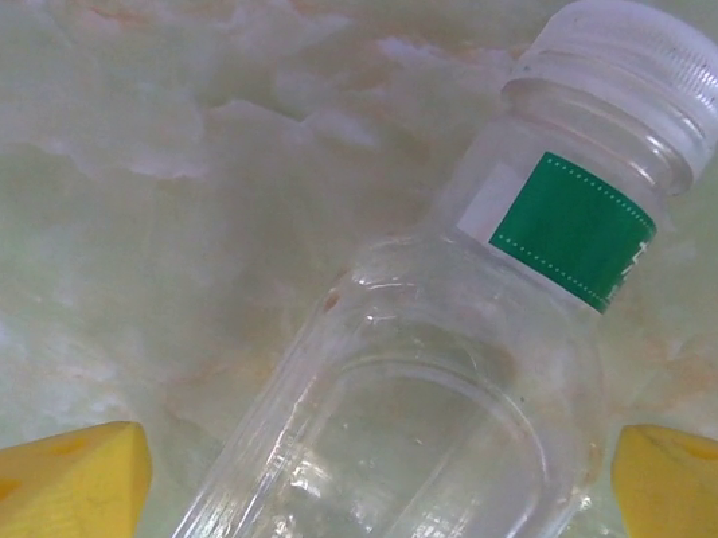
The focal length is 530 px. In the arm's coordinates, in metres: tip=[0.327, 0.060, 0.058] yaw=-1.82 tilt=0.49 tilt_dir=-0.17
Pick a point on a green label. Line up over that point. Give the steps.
Green label: pixel (569, 225)
Where the gripper would land: (387, 360)
Gap right in the image ≈ 0.032 m
Gap up in the image ≈ 0.035 m
Image right, in the arm's axes = (cos(yaw), sin(yaw)) = (cos(-1.82), sin(-1.82)) = (-0.247, -0.969)
Image up, in the arm's axes = (-sin(yaw), cos(yaw)) = (0.969, -0.247)
Move = gap right · image right + gap up · image up = 0.032 · (-0.247, -0.969) + 0.035 · (0.969, -0.247) = (0.026, -0.040) m
Goal = tip + move = (0.327, 0.060) + (0.026, -0.040) = (0.353, 0.020) m
Length of the move = √(0.026² + (-0.040)²) = 0.048 m
Lined up before moving (within 0.02 m)? 0.048 ≥ 0.02, so no
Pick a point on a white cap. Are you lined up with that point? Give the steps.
White cap: pixel (623, 51)
Where the gripper would land: (387, 360)
Gap right in the image ≈ 0.042 m
Gap up in the image ≈ 0.065 m
Image right, in the arm's axes = (cos(yaw), sin(yaw)) = (cos(-1.82), sin(-1.82)) = (-0.247, -0.969)
Image up, in the arm's axes = (-sin(yaw), cos(yaw)) = (0.969, -0.247)
Move = gap right · image right + gap up · image up = 0.042 · (-0.247, -0.969) + 0.065 · (0.969, -0.247) = (0.053, -0.057) m
Goal = tip + move = (0.327, 0.060) + (0.053, -0.057) = (0.380, 0.003) m
Length of the move = √(0.053² + (-0.057)²) = 0.078 m
Lined up (within 0.02 m)? 0.078 ≥ 0.02, so no
